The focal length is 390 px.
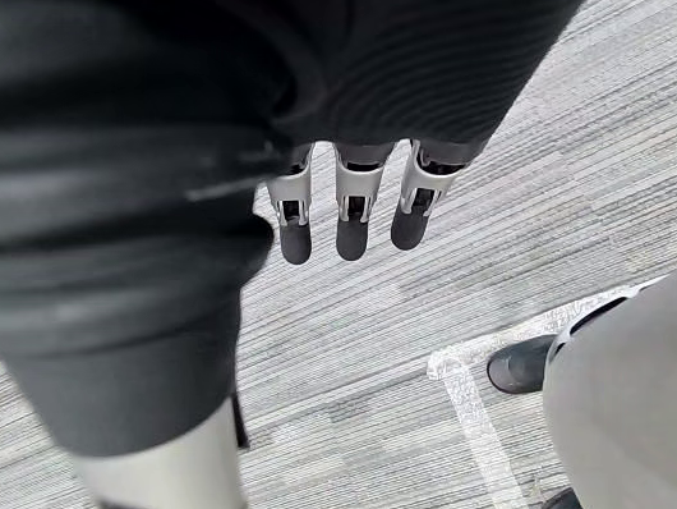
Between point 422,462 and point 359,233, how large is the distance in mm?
491

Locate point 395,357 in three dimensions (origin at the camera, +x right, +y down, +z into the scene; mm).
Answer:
(83, 152, 565)

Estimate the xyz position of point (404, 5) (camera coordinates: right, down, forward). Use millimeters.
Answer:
(8, -30, 49)

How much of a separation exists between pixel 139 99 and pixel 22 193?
0.052 ft

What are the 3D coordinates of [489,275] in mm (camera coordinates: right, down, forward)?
(210, 30, 544)

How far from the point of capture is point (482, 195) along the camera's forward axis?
565 mm

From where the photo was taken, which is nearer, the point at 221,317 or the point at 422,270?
the point at 221,317

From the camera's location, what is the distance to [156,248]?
4.6 centimetres

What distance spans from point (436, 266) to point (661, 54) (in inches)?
15.92

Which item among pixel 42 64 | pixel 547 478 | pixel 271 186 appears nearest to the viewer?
pixel 42 64

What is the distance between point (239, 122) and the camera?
0.05 m

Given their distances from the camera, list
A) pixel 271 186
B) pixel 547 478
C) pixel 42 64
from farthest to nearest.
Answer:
pixel 547 478 > pixel 271 186 > pixel 42 64

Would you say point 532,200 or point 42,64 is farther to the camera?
point 532,200

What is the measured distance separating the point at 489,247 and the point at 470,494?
33.7cm

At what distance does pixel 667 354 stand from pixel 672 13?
24.67 inches

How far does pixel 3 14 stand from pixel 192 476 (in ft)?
0.21

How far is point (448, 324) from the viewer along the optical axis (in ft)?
1.80

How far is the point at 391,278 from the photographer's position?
585mm

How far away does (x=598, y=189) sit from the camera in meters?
0.53

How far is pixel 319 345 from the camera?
0.61 meters

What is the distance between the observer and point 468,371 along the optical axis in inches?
21.00

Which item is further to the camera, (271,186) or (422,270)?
(422,270)

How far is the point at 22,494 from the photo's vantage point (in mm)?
741
